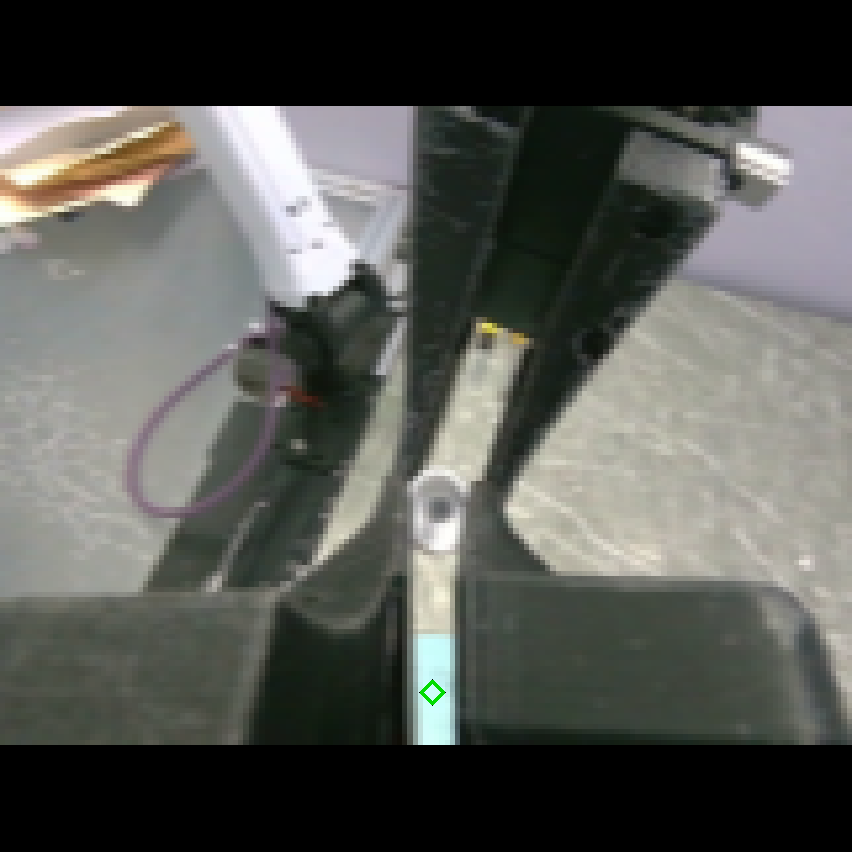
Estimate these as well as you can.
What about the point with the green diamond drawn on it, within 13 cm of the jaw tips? Yes
